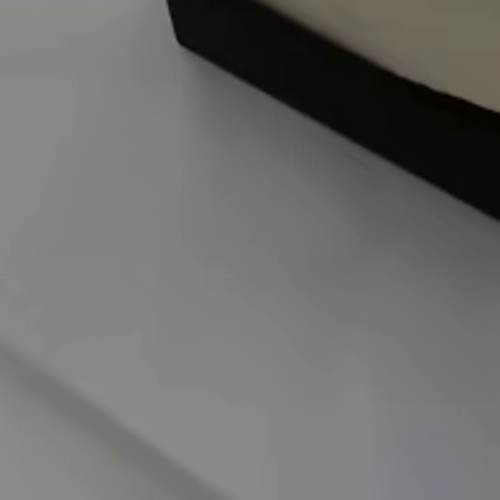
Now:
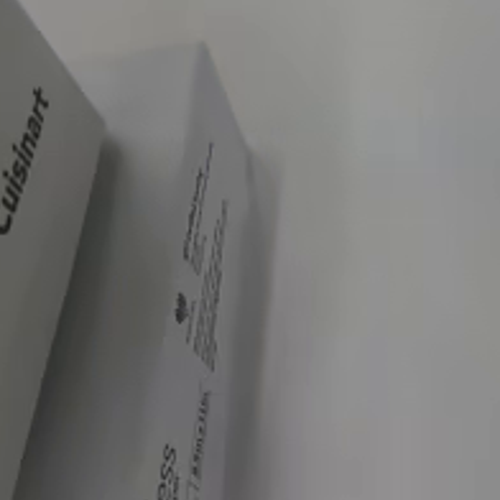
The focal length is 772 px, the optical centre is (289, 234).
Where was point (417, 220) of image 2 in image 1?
out of view
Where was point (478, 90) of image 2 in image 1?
out of view
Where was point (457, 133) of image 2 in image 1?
out of view
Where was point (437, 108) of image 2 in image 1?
out of view
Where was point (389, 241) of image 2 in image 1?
out of view
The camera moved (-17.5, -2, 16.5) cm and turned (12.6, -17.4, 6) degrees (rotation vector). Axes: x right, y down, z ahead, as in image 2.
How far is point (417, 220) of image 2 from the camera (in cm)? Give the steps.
In image 1: out of view, so can't triangulate
Depth ≈ 26.0 cm
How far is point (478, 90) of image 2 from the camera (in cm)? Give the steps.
In image 1: out of view, so can't triangulate
Depth ≈ 28.4 cm
